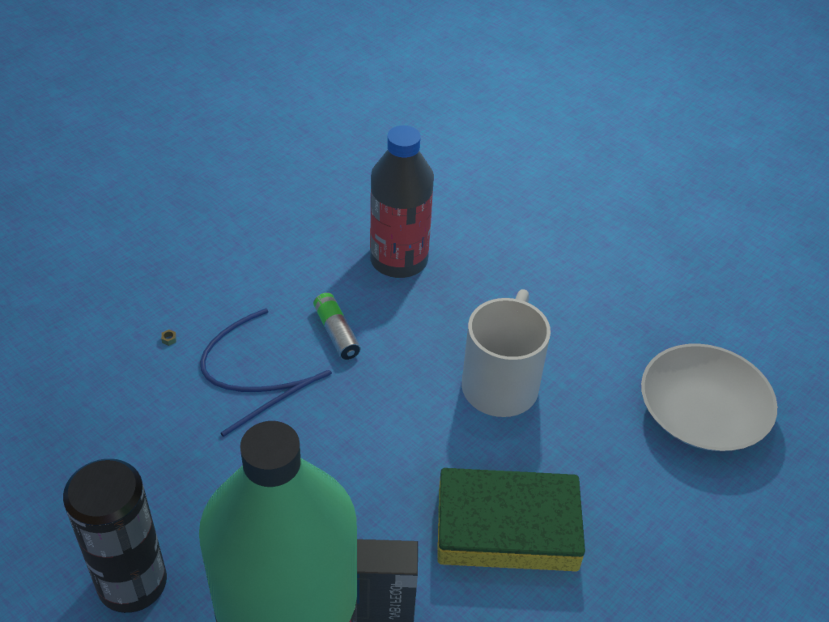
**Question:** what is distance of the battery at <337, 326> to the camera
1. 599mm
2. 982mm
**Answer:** 2

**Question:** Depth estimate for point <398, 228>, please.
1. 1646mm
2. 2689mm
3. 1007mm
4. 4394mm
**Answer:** 3

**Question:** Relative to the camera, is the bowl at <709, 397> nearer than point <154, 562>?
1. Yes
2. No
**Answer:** 2

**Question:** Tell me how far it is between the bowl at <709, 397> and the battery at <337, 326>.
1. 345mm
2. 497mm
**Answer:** 1

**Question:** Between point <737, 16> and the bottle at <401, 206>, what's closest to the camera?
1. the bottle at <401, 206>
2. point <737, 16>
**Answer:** 1

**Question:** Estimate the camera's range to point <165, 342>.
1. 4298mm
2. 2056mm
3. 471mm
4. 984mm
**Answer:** 4

